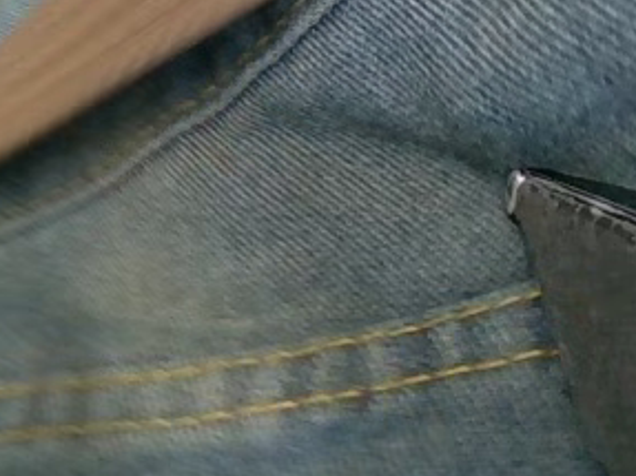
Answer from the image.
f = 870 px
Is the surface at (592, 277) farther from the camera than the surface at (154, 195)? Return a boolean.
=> false
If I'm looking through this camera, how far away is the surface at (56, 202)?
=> around 5.1 inches
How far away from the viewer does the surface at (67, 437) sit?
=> around 5.0 inches
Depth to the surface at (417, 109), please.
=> around 4.2 inches
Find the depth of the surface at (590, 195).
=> around 3.6 inches
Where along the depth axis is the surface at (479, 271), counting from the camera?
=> around 4.2 inches
